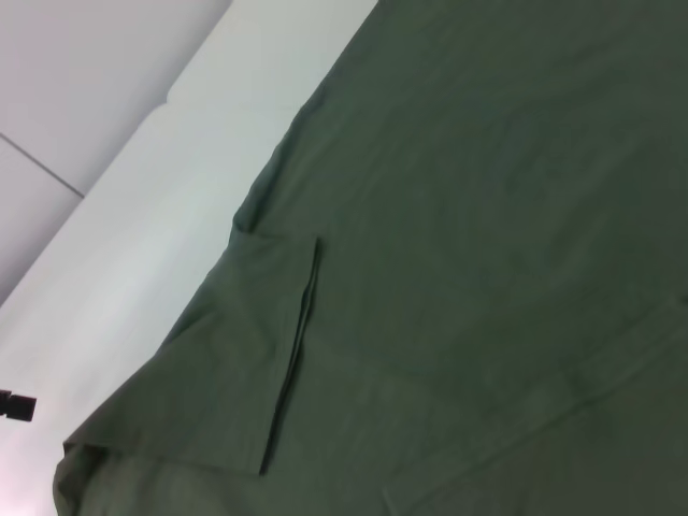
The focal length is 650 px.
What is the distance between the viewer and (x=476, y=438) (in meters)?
0.344

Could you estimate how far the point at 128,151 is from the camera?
82.8 centimetres

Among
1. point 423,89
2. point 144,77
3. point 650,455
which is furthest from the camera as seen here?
point 144,77

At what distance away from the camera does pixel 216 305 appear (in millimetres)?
529

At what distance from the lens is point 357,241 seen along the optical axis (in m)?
0.485

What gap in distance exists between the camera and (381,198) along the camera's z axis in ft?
1.628

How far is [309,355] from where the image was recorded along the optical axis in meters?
0.446

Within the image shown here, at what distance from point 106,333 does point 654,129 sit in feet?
1.603

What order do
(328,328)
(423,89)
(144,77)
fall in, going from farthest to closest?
(144,77), (423,89), (328,328)

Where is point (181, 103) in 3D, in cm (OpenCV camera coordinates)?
(-21.1, -19.6, 81.9)

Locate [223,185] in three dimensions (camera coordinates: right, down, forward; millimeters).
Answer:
(-127, -75, 650)

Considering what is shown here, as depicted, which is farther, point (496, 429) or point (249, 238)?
point (249, 238)

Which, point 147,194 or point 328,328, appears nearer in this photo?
point 328,328

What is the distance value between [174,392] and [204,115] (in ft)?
1.249

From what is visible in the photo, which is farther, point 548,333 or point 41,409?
point 41,409

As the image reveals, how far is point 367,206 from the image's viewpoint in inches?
19.72

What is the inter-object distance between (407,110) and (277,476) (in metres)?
0.307

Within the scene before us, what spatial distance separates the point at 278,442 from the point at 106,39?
0.620 metres

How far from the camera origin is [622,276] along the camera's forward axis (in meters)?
0.348

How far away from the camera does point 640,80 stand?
0.419 metres

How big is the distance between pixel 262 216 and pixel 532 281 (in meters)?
0.269

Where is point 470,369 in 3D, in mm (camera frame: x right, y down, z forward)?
(68, 62, 369)

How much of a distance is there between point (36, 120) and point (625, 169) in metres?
0.680
